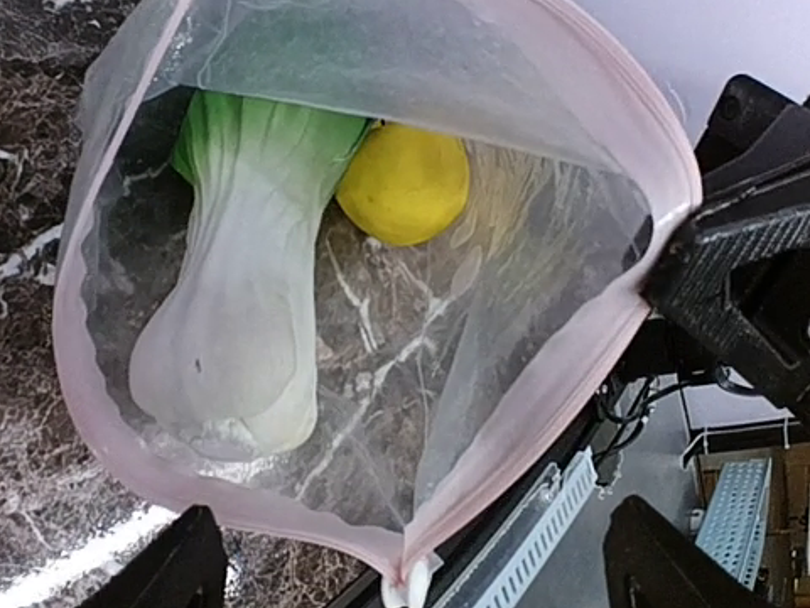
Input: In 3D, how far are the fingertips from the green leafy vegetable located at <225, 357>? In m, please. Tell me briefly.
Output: I'd put it at 0.076 metres.
